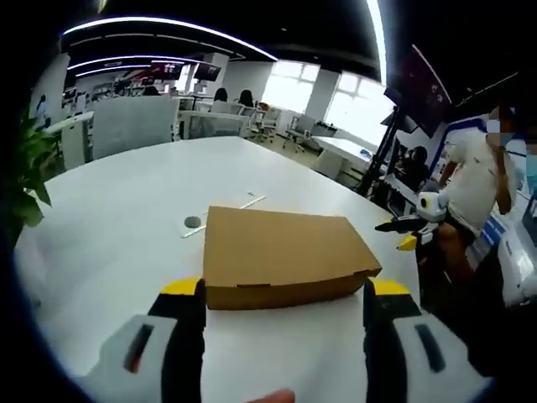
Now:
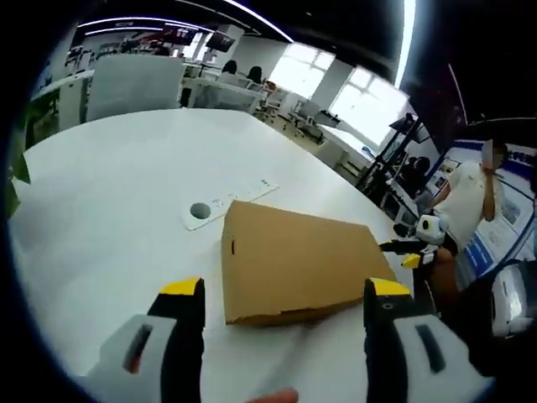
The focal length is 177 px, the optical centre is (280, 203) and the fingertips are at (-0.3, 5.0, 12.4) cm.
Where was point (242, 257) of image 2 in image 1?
[222, 252]
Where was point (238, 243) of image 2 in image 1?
[218, 241]
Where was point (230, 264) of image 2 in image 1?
[210, 259]
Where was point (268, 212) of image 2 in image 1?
[245, 213]
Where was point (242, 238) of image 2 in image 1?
[221, 238]
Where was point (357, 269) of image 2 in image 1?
[335, 256]
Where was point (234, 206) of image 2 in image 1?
[212, 210]
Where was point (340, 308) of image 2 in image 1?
[330, 295]
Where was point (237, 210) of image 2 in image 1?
[214, 214]
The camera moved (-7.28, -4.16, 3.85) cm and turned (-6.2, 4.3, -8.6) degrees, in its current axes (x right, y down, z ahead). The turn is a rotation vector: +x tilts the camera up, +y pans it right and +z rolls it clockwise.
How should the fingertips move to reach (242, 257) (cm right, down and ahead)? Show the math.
Match in image 1: (222, 252)
Lens distortion: too large to triangulate
Depth by eye ~ 18.0 cm
Right of the camera ~ -4.1 cm
Down from the camera ~ 5.7 cm
From the fingertips = (right, down, depth) - fingertips = (-4.1, 5.7, 18.0) - (-0.3, 5.0, 12.4) = (-3.8, 0.7, 5.6) cm
Between the fingers? no
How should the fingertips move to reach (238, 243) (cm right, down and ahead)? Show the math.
Match in image 1: (218, 241)
Lens distortion: too large to triangulate
Depth by eye ~ 19.0 cm
Right of the camera ~ -4.7 cm
Down from the camera ~ 4.4 cm
From the fingertips = (right, down, depth) - fingertips = (-4.7, 4.4, 19.0) - (-0.3, 5.0, 12.4) = (-4.4, -0.6, 6.6) cm
Between the fingers? no
